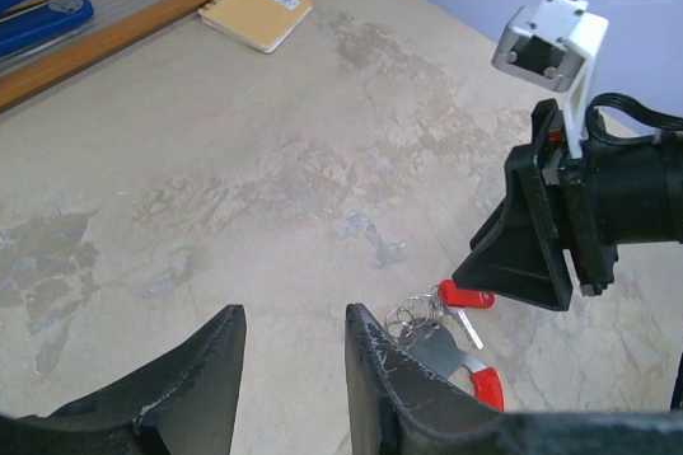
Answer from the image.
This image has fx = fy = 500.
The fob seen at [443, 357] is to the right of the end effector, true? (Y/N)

Y.

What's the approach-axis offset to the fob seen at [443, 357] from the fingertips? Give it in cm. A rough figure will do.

9cm.

